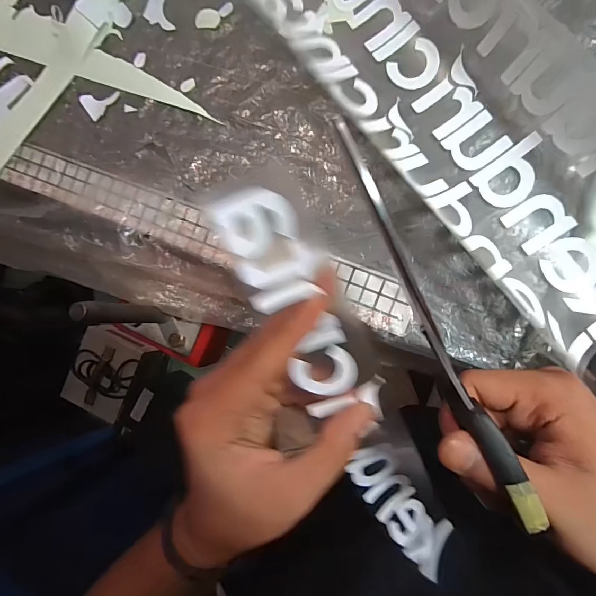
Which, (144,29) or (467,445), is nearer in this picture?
(467,445)

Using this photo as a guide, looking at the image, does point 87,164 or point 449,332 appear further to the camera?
point 87,164

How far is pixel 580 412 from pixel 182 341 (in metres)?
0.24

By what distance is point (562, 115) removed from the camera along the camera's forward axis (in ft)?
0.65

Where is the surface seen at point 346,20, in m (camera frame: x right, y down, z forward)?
(0.032, -0.179, 0.243)

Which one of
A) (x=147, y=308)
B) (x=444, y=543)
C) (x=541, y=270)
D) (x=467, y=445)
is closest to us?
(x=467, y=445)

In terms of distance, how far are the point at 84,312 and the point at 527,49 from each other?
0.27m

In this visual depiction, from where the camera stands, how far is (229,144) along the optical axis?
25.5 centimetres

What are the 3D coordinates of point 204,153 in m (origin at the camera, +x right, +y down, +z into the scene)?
(-0.062, -0.096, 0.256)

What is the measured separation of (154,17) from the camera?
268 mm

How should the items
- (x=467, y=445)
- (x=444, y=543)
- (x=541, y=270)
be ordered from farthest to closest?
(x=444, y=543) > (x=541, y=270) > (x=467, y=445)

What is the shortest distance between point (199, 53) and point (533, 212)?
0.24 m

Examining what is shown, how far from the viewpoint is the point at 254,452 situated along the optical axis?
0.647 ft

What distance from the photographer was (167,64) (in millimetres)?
267

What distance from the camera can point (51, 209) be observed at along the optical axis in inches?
10.50

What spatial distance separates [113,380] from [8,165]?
857 mm

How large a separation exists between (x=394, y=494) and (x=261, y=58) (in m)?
0.31

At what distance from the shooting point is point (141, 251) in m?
0.26

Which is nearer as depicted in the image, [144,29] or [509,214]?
[509,214]

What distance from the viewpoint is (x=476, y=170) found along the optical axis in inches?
8.81

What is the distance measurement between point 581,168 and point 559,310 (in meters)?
0.08

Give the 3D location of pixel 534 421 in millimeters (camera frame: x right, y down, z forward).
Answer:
(119, 62, 189)

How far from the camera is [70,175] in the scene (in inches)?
10.97
